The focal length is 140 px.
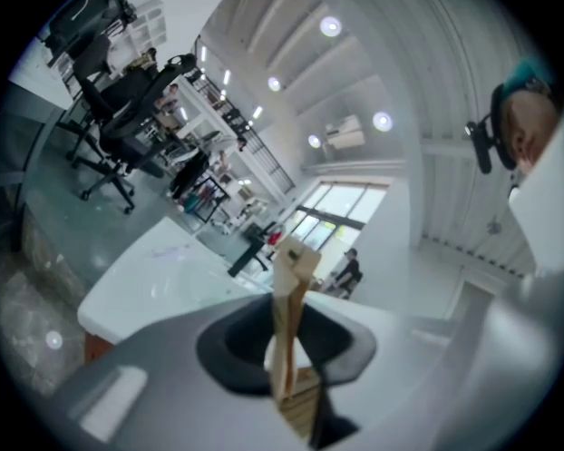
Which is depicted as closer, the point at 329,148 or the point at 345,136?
the point at 345,136

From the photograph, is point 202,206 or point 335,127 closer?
point 202,206

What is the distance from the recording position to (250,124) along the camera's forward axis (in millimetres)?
5045

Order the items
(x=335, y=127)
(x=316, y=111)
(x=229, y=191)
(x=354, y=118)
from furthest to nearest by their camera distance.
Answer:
(x=316, y=111)
(x=335, y=127)
(x=354, y=118)
(x=229, y=191)

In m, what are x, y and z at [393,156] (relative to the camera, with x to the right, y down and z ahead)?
(3.796, -2.335, 3.526)

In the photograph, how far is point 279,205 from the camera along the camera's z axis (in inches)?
243.09

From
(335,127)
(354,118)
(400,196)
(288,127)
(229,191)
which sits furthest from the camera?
(288,127)

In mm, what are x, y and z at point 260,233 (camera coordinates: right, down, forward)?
(-839, 322, 5294)

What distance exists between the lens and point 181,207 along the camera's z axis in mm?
1818

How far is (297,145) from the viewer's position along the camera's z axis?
577.6cm

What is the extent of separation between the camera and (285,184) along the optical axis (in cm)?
641.1

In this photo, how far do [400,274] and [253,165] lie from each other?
6.001 meters

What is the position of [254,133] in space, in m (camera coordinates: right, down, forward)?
(-1.214, -4.009, 5.213)

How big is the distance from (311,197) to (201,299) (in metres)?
5.930

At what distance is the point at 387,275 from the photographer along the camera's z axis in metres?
2.043

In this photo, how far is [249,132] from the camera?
16.888 feet

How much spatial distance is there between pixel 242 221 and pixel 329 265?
14.087ft

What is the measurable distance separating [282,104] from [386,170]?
196.83 inches

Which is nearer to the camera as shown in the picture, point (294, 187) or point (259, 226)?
point (259, 226)

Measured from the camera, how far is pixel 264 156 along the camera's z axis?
5.665 meters

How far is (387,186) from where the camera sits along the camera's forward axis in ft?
12.092

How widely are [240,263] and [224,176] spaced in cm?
240.2

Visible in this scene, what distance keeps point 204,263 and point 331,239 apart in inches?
153.24
